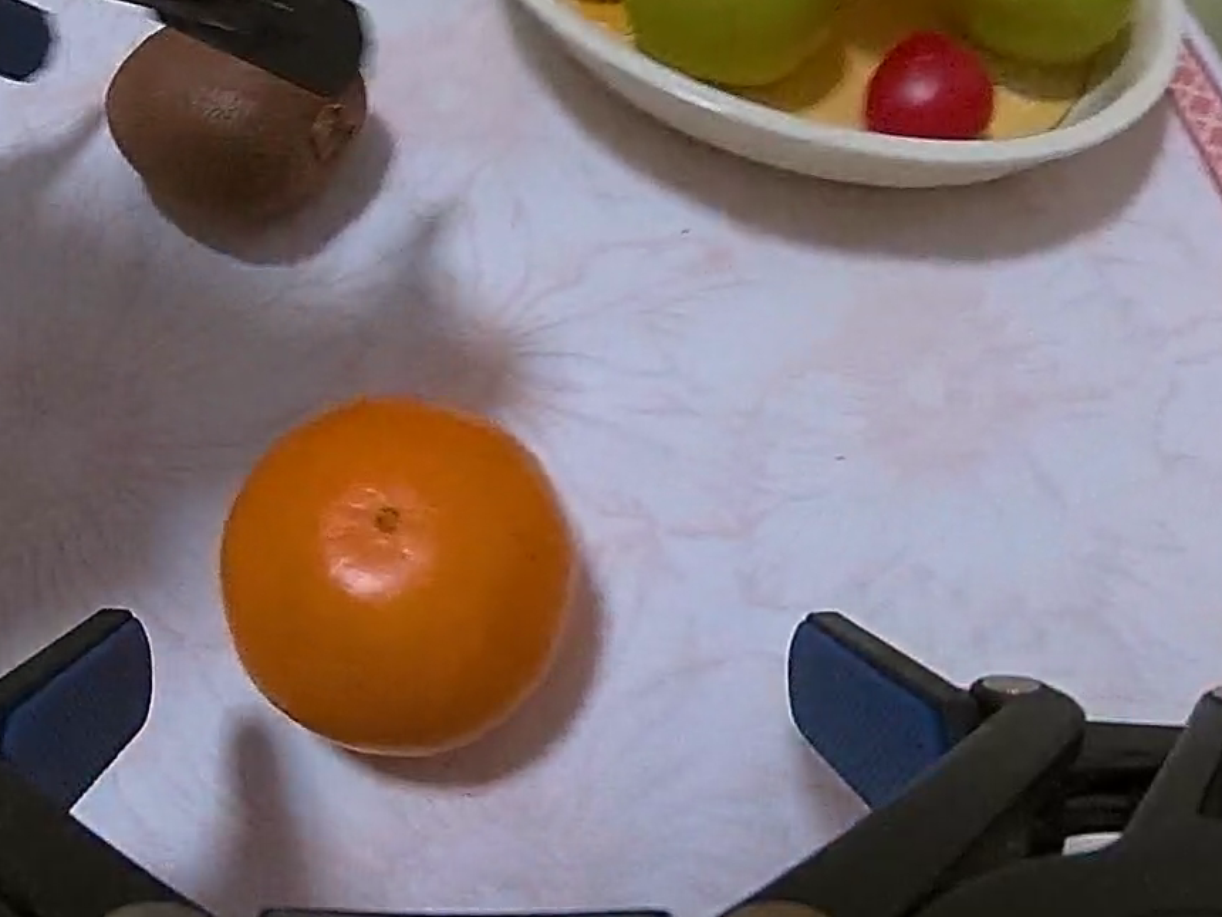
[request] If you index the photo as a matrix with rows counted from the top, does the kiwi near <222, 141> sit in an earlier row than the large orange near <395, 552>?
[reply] Yes
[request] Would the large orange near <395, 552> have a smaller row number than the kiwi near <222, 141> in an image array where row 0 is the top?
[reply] No
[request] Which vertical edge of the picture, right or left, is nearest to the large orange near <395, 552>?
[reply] Left
